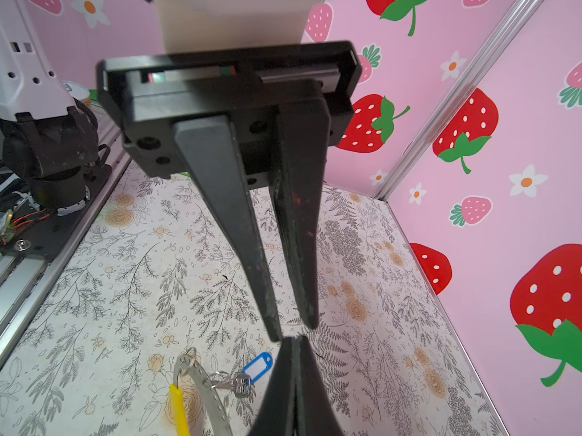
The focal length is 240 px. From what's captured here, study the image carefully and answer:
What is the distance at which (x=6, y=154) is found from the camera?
0.289 m

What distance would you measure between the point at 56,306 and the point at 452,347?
668 millimetres

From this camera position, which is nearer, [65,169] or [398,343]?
[65,169]

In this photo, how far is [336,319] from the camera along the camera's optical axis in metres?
0.445

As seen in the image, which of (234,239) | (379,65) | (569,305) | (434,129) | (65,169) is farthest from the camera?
(434,129)

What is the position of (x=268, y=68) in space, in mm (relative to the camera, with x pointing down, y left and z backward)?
(-57, 9, -98)

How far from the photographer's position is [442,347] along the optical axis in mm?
493

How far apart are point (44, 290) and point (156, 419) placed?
0.207 m

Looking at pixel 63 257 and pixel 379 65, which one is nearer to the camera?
pixel 63 257

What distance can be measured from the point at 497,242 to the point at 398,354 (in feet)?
1.036

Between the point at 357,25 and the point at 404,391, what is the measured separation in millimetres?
685

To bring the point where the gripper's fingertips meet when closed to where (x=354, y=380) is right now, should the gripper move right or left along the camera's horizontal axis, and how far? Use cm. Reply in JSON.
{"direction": "right", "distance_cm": 9.8}

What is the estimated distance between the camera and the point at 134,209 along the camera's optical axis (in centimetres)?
44.1

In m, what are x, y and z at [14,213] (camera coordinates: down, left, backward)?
(-0.006, 0.384, -0.347)

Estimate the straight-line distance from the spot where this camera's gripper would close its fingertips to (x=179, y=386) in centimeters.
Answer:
28.4

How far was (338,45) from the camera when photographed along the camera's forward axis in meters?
0.101

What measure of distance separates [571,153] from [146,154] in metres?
0.664

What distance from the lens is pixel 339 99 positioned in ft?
0.382

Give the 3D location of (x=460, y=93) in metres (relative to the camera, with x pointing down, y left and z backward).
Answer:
(-0.311, -0.451, -0.635)

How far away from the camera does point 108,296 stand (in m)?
0.337

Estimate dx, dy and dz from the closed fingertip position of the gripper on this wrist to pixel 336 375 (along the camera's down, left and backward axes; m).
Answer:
(0.178, -0.070, -0.283)

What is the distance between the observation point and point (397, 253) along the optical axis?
648 mm

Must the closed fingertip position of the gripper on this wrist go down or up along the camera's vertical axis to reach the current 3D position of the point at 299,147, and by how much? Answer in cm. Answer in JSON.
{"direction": "up", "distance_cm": 7.4}

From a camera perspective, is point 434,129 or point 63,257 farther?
point 434,129

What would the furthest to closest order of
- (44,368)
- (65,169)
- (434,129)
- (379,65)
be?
(434,129) > (379,65) > (65,169) > (44,368)

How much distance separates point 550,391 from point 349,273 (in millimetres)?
367

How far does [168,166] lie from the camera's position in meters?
0.112
